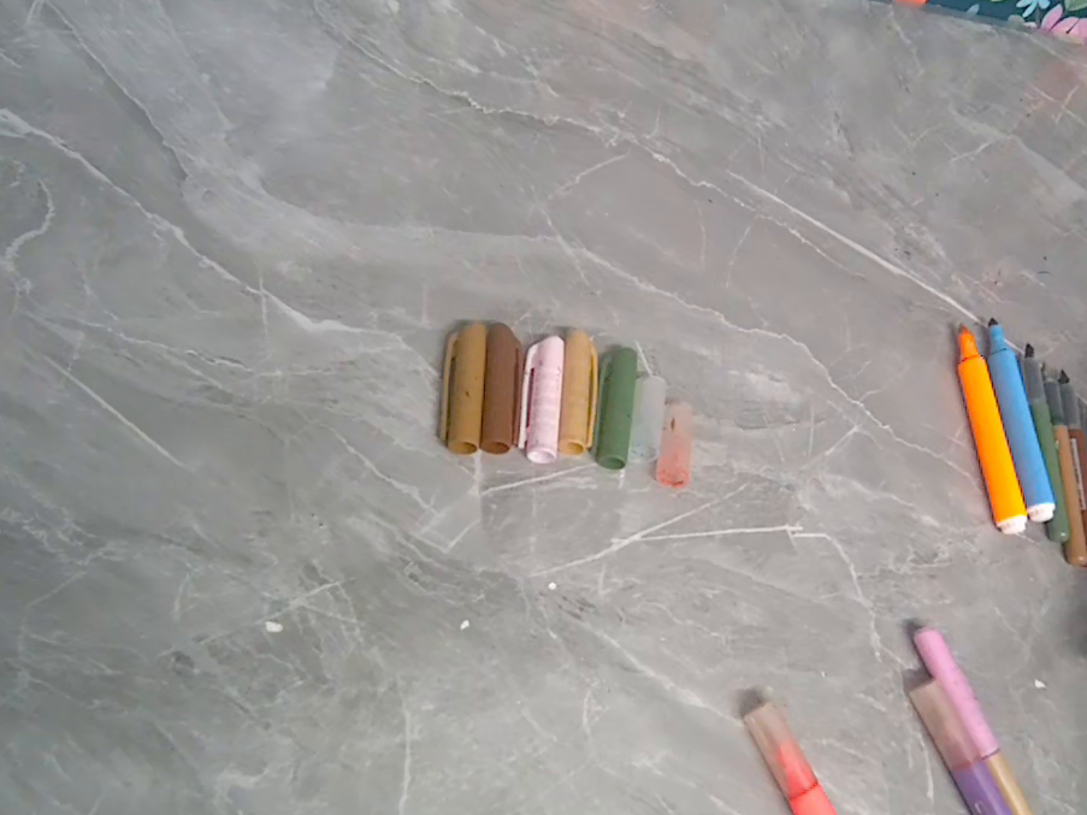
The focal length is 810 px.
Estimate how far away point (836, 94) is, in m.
0.554
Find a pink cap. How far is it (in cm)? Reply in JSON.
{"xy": [927, 635], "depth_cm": 38.6}
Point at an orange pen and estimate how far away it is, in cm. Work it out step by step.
Location: (1006, 505)
Endpoints: (965, 330), (1014, 533)
Apparent size = sqrt((1014 - 965)^2 + (533 - 330)^2) = 209 px
Physical size: about 11.8 cm
Depth = focal length * physical size / apparent size = 810 * 11.8 / 209 = 45.7 cm
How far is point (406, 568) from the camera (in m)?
0.323
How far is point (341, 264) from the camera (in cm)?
36.8
